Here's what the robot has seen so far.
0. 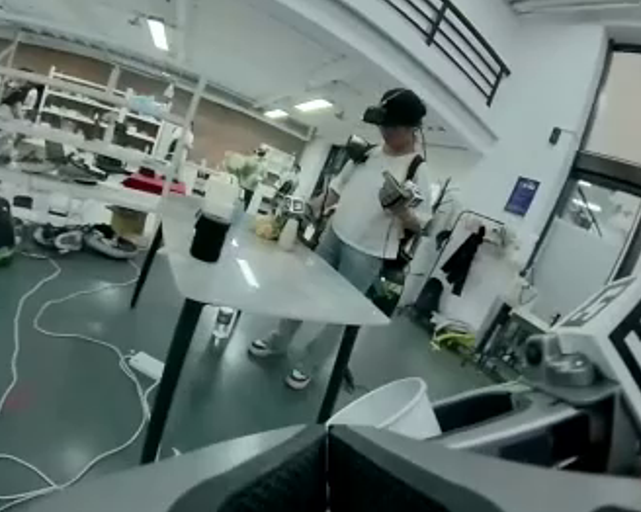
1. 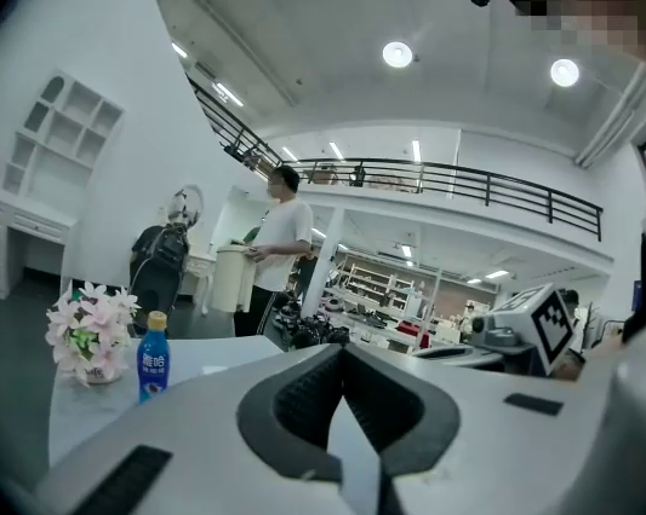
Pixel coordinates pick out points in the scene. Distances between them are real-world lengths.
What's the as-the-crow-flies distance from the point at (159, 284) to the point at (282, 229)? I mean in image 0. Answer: 1.33 m
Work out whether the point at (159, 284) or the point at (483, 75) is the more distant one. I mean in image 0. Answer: the point at (483, 75)
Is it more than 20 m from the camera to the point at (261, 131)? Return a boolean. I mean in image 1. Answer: false
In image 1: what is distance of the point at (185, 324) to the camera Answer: 1.85 m
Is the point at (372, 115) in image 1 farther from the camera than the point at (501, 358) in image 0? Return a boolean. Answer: true
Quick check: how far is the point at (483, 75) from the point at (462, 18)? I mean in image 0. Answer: 0.81 m
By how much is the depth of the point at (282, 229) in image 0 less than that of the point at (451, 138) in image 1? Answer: 2.62 m
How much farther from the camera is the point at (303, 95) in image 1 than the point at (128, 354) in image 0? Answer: 3.53 m
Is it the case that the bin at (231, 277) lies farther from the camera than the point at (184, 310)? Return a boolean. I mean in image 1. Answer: false
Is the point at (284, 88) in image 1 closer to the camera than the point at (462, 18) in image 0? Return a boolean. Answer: false
